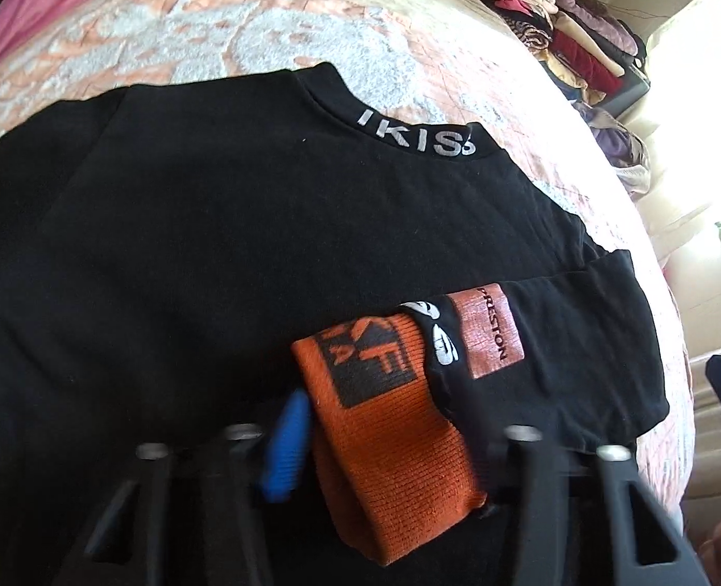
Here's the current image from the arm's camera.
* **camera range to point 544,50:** 0.933 m
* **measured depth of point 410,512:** 0.083 m
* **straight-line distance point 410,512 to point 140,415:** 0.097 m
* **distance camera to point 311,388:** 0.099 m
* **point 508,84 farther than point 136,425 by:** 0.289 m
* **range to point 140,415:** 0.087 m
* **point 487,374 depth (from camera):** 0.143 m
